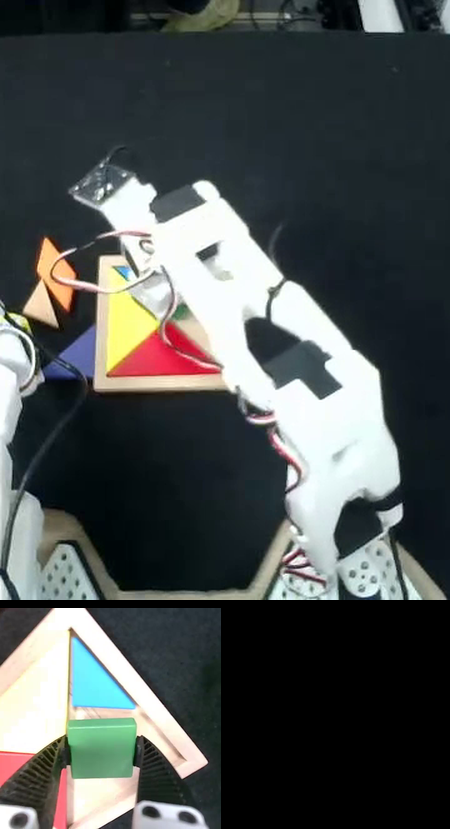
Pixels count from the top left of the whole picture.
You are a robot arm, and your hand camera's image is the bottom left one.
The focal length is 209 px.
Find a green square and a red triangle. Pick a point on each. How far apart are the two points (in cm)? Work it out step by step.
Green square: at (101, 748), depth ≈ 11.7 cm
Red triangle: at (0, 765), depth ≈ 13.2 cm
Offset across the image ≈ 6.4 cm
Depth offset = 13.2 - 11.7 = 1.5 cm
Total distance = √(offset across the image² + depth offset²) = √(6.4² + 1.5²) = 6.6 cm
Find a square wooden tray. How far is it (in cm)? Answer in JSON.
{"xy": [165, 728], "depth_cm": 12.8}
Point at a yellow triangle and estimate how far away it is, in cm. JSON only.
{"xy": [28, 714], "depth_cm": 11.9}
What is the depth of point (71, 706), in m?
0.122
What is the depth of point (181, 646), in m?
0.113
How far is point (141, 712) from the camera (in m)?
0.124
